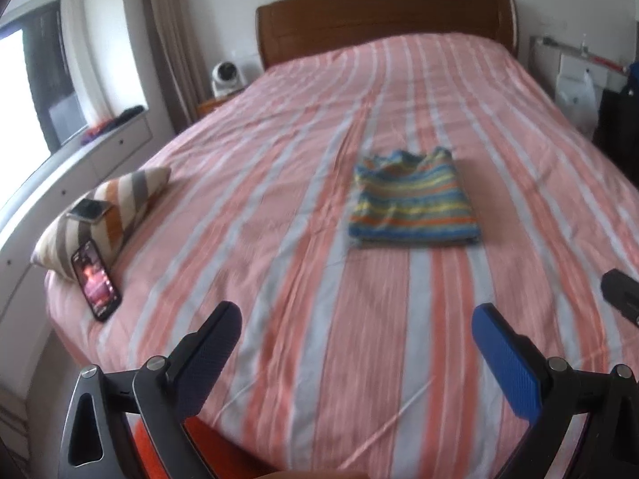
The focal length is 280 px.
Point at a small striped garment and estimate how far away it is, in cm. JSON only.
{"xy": [412, 203], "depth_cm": 42.0}
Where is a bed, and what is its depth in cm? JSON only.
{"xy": [313, 287], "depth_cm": 32.7}
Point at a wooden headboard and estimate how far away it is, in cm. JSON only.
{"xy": [385, 19], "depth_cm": 146.7}
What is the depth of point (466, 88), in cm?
98.1
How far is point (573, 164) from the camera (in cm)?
46.8
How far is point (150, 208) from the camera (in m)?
0.516
